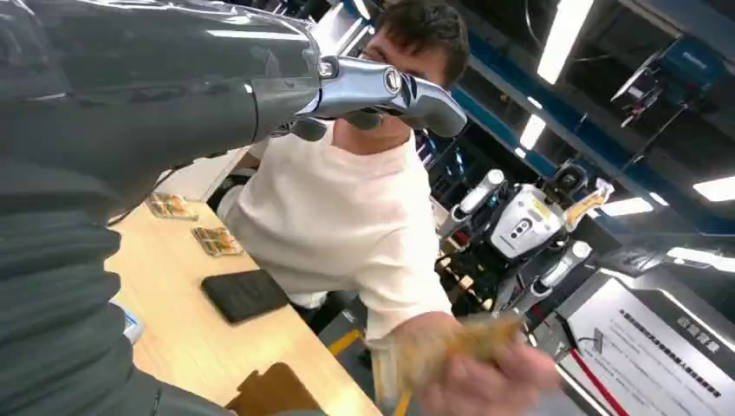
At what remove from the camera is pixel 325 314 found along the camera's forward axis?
1.04 metres

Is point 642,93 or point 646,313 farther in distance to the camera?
point 646,313

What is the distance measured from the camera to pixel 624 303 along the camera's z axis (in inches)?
235.08

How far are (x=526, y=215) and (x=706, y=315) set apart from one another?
5.92 metres

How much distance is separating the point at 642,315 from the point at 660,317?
0.24 m

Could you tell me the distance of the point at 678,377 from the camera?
5586 millimetres

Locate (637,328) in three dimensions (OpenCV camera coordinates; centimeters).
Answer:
(425.8, 187.2, 585.1)

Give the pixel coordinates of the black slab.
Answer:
(243, 295)

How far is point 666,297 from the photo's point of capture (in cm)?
581.5

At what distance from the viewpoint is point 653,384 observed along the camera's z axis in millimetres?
5662

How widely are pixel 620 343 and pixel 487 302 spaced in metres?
5.28

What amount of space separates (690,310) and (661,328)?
0.49 metres

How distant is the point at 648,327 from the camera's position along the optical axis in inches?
228.60

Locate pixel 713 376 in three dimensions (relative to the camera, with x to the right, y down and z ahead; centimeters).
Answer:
(508.1, 244.2, 546.6)

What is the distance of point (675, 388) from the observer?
5571 mm

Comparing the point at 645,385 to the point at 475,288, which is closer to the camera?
the point at 475,288

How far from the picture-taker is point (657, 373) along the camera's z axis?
566.9 cm
